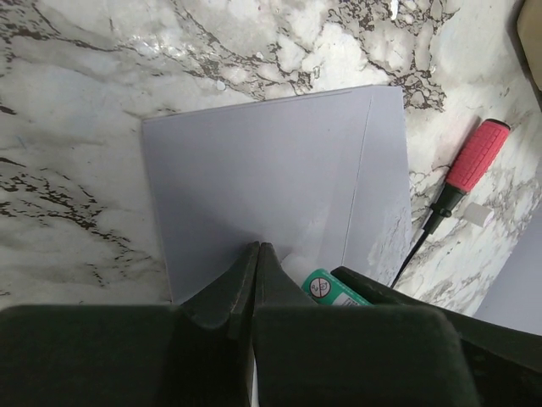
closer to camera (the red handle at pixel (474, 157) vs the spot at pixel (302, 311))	the spot at pixel (302, 311)
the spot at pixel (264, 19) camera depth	109 mm
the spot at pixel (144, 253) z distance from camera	118 mm
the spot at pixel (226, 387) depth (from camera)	64 mm
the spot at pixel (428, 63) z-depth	180 mm
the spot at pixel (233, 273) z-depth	105 mm
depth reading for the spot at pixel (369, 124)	168 mm
